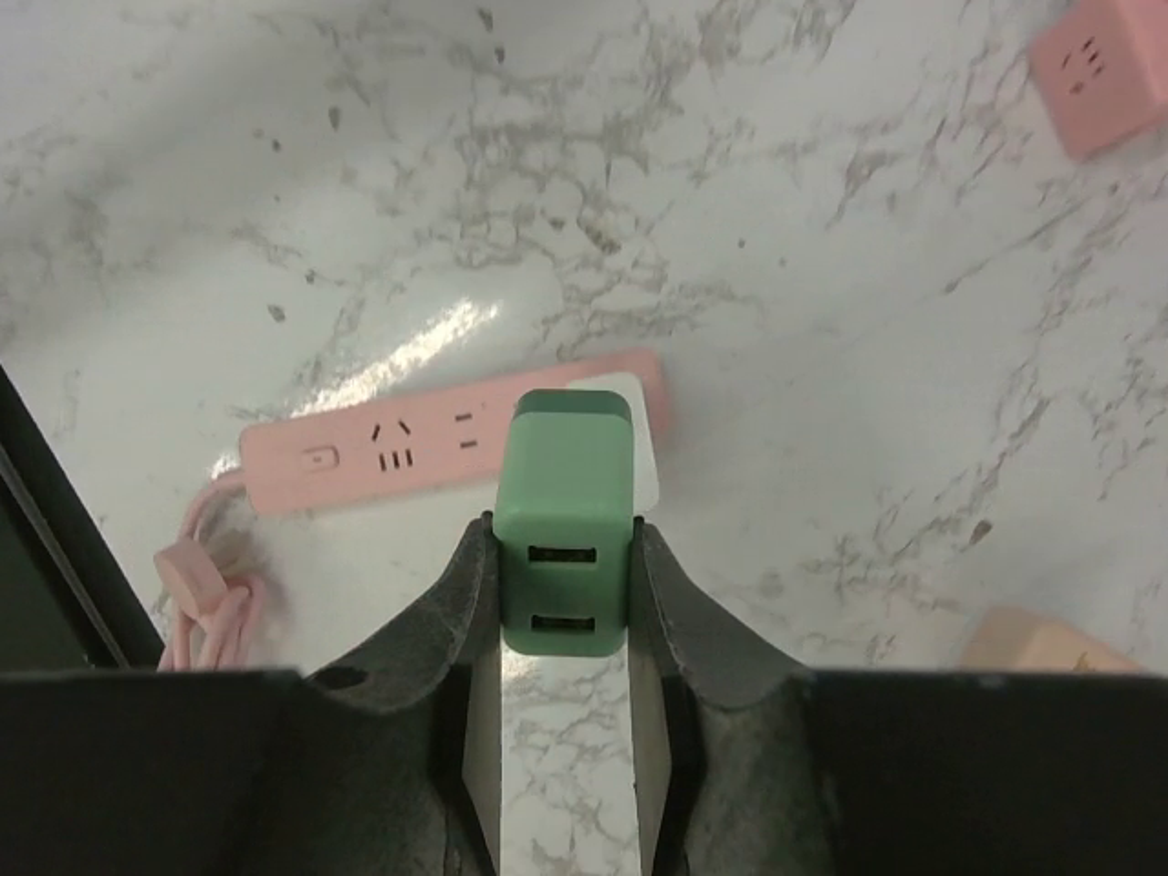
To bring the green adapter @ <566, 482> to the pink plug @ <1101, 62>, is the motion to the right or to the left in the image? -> right
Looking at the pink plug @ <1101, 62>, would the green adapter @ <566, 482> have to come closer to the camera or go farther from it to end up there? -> farther
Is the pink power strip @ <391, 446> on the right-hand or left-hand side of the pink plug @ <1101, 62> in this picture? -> left
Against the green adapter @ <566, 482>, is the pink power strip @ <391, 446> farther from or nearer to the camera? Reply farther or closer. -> farther
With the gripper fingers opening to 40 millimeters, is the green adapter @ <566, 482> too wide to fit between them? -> no
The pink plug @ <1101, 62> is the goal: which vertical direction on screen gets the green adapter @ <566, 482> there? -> up
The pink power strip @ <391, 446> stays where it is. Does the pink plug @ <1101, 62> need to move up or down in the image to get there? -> down
